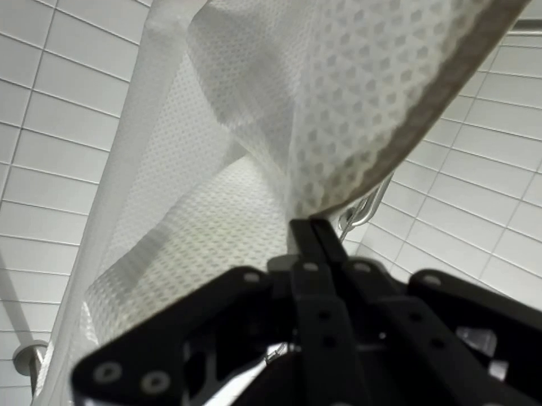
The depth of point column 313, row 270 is 126 millimeters.
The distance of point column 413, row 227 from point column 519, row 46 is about 541 millimeters.
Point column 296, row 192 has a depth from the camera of 171 millimeters.
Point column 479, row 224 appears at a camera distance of 1111 millimeters.
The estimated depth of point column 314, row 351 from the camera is 85 millimeters.
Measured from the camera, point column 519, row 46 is 1131 millimeters away.
